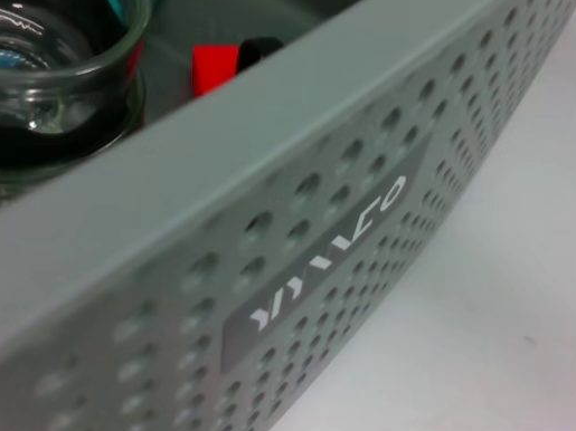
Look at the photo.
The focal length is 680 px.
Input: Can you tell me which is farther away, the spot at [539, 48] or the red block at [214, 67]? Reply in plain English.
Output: The red block at [214, 67], I'd say.
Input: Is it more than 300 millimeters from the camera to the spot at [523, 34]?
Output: nope
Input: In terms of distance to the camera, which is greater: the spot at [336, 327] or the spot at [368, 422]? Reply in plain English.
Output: I'd go with the spot at [368, 422].
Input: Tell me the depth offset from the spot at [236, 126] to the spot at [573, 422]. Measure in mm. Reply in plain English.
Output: Looks like 163 millimeters.
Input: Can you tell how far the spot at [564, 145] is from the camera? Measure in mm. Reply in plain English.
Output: Close to 309 millimeters.
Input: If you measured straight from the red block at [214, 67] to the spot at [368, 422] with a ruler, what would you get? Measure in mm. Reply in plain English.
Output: roughly 149 millimeters
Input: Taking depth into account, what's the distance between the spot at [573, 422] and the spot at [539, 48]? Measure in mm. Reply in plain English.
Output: Close to 120 millimeters.
